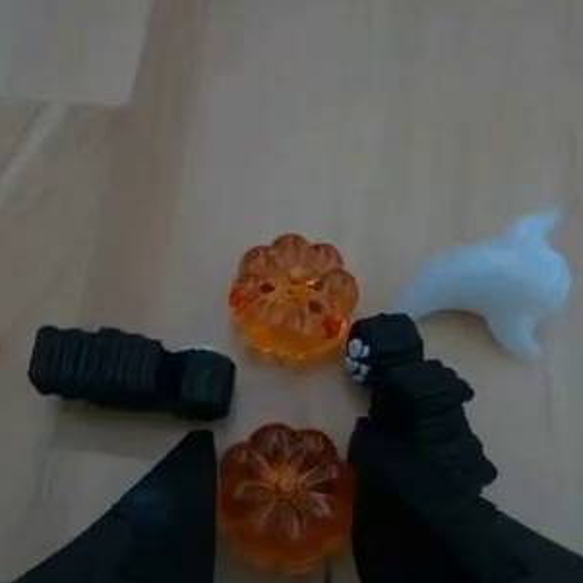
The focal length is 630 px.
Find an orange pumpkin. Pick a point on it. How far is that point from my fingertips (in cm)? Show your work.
Where the fingertips would meet: pixel (273, 457), depth ≈ 10.9 cm
Orange pumpkin: pixel (283, 490), depth ≈ 10.0 cm
Ahead = object depth - fingertip depth = 10.0 - 10.9 = -0.9 cm
Right of the fingertips ≈ 0.1 cm
Down from the fingertips ≈ 0.4 cm
Straight-line distance = sqrt(ahead^2 + right^2 + down^2) = sqrt((-0.9)^2 + 0.1^2 + 0.4^2) = 1.0 cm
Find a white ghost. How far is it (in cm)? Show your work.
Location: (494, 283)
Edges: (447, 250), (568, 295)
Apparent span = sqrt((568 - 447)^2 + (295 - 250)^2) = 129 px
True span ≈ 2.2 cm
Depth = focal length * true span / apparent span = 630 * 2.2 / 129 = 10.7 cm
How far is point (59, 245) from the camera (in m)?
0.127
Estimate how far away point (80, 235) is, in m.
0.128
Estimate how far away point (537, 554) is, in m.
0.063
